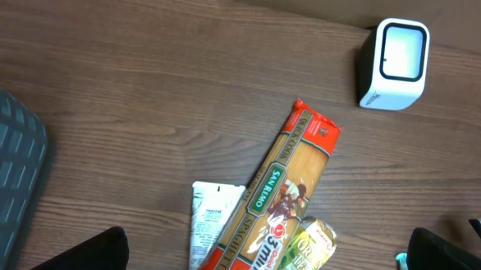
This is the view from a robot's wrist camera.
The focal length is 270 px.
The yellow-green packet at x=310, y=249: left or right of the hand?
right
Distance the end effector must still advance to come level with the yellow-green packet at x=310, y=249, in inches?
7.0
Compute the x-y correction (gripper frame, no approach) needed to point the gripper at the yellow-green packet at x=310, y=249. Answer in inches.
right: 2.3; down: 7.6
